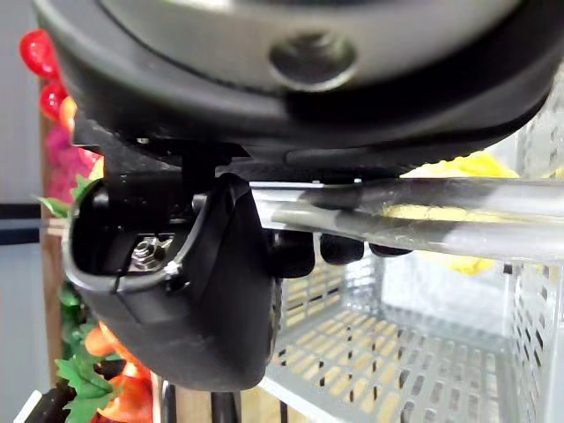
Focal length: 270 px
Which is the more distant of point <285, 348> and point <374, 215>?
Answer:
point <285, 348>
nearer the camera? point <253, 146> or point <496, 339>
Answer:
point <253, 146>
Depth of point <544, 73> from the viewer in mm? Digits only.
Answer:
48
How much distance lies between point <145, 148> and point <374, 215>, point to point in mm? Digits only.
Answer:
73
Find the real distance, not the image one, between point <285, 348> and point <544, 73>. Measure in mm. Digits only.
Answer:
279
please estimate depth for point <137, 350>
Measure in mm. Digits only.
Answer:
75
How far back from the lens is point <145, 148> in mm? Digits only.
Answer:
66
